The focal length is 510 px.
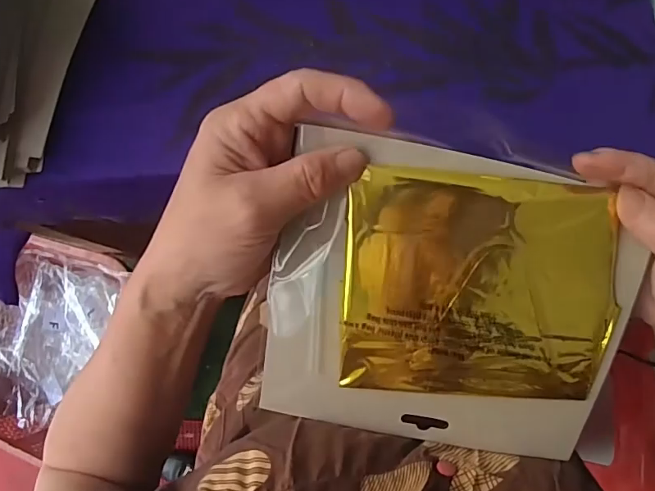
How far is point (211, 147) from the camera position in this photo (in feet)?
0.714

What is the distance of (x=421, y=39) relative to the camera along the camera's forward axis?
0.312m

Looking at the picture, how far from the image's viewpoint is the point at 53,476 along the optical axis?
0.277 metres

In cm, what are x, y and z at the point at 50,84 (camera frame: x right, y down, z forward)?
(-19.9, -11.4, 30.6)

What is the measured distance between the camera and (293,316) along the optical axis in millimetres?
268

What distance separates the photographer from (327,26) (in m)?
0.316

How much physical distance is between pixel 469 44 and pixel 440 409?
23.5 centimetres

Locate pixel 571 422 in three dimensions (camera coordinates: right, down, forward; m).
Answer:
(0.143, 0.105, 0.260)

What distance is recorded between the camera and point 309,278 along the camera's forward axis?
259mm

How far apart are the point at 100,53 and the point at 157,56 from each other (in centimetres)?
4.5

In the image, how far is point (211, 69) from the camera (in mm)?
314

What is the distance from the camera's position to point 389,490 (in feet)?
0.771

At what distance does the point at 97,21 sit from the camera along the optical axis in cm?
31.6

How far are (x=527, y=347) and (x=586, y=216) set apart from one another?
0.076m

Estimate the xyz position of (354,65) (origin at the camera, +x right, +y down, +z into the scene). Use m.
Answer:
(0.016, -0.116, 0.312)
